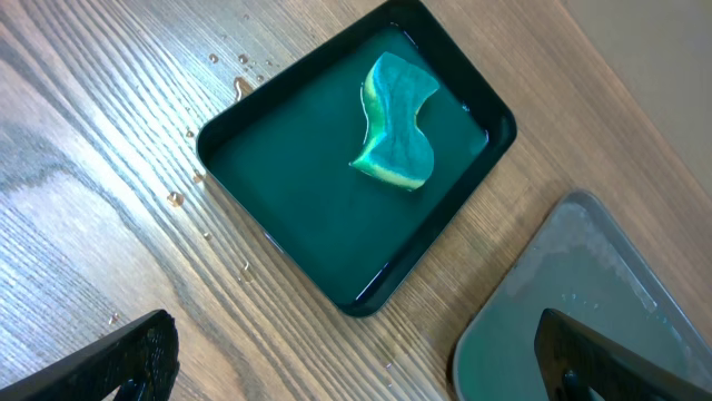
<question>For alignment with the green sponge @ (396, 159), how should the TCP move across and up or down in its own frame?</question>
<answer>right by 3.4 centimetres, then down by 3.4 centimetres</answer>
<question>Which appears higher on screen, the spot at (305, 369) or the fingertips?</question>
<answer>the fingertips</answer>
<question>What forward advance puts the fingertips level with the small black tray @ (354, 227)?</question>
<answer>approximately 20.6 centimetres</answer>
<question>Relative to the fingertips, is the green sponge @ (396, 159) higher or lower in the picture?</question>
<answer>higher</answer>
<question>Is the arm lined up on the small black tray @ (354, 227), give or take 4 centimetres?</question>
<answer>no</answer>
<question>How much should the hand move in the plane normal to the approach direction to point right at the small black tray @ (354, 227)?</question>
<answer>left by 0.3 centimetres, then down by 8.9 centimetres</answer>
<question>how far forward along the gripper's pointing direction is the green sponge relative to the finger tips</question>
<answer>approximately 23.0 centimetres</answer>
